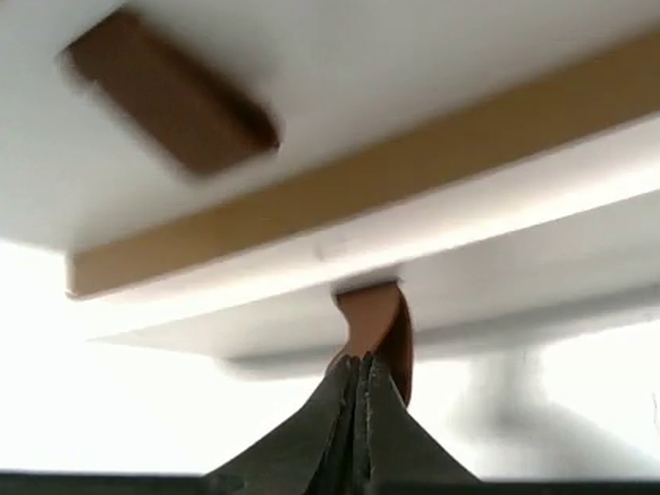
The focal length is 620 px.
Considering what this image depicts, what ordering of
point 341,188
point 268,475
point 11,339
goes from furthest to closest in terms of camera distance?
point 11,339 → point 341,188 → point 268,475

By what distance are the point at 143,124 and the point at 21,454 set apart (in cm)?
31.6

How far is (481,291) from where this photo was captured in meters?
0.173

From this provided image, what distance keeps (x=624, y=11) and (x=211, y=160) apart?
0.081m

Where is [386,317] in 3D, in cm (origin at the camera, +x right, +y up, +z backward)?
(1.5, -1.8, -15.8)

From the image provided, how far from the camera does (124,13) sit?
0.109 m

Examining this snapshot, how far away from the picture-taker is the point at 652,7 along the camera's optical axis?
105 mm

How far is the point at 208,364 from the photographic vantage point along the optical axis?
0.921 feet

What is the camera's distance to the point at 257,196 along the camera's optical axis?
17.2 cm

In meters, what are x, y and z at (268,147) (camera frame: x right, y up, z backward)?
(-0.012, 0.019, -0.126)

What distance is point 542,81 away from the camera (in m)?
0.123

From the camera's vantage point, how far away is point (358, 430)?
3.80 inches

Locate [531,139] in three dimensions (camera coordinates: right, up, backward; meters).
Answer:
(0.041, 0.022, -0.124)

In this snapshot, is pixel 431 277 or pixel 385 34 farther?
pixel 431 277

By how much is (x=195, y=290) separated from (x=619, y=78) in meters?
0.125

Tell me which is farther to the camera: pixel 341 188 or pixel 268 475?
pixel 341 188

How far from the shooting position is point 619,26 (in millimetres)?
109

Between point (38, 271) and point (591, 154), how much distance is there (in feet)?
1.190

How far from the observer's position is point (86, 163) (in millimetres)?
160

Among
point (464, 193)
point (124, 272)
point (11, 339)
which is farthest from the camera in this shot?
point (11, 339)

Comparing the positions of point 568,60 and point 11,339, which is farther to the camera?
point 11,339

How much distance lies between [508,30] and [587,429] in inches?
4.63

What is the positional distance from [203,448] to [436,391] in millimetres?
119
